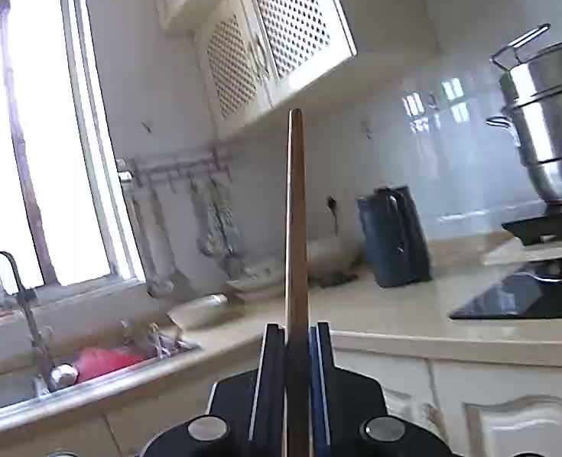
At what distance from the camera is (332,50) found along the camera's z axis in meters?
1.081

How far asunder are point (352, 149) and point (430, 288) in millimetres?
732

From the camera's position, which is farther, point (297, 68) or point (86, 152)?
point (86, 152)

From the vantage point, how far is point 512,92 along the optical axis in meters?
0.689

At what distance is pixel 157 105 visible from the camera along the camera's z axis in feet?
5.174

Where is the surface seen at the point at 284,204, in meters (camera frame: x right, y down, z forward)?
(0.014, -0.090, 1.753)

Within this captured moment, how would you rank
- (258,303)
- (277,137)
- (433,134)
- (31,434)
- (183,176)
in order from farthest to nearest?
1. (277,137)
2. (183,176)
3. (258,303)
4. (433,134)
5. (31,434)

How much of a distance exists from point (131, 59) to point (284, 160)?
684mm

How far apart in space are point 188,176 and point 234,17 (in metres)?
0.556

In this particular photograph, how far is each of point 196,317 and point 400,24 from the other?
94.7 cm

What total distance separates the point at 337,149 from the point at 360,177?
13.6 centimetres

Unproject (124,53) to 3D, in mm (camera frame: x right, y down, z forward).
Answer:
(-562, -620, 1537)

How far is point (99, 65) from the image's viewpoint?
1.488 m

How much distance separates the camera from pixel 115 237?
1.524m

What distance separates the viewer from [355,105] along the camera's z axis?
4.978 feet

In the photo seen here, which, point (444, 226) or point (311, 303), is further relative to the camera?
point (444, 226)

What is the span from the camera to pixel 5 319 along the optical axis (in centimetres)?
122.8

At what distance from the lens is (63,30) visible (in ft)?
4.980

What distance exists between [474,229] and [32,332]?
126.5 cm

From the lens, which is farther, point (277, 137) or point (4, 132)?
point (277, 137)

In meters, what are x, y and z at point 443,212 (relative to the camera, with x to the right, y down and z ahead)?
(0.483, -0.048, 1.347)

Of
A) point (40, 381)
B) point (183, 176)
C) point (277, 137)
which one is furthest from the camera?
point (277, 137)

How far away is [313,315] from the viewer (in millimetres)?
1067
